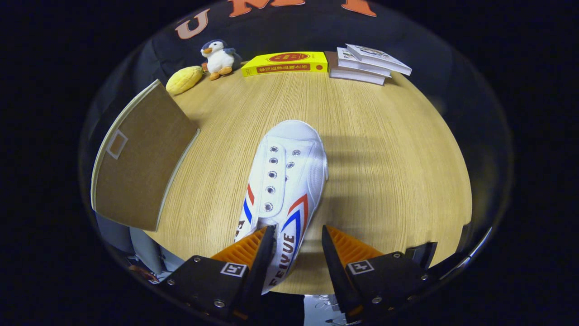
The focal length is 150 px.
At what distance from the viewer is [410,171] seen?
0.620 ft

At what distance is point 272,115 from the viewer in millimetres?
265

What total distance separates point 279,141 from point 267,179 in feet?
0.184

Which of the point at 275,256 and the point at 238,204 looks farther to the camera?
the point at 238,204

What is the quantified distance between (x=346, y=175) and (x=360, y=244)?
11.7 cm

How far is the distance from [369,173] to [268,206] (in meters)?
0.148

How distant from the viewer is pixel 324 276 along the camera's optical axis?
13.5cm

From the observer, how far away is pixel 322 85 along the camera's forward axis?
308mm

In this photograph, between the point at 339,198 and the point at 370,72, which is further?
the point at 370,72

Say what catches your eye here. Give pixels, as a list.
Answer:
- box lid (140, 156)

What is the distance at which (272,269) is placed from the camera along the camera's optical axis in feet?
0.351

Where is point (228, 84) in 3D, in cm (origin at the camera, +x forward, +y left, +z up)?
(36.9, 21.3, 31.1)

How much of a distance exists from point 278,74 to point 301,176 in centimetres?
40.0

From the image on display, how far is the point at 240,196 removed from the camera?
196mm

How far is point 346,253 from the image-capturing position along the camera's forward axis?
88mm

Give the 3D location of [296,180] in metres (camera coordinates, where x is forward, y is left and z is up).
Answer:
(0.148, -0.002, -0.013)

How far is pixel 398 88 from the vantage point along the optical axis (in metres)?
0.306

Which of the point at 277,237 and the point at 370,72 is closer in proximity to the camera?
the point at 277,237
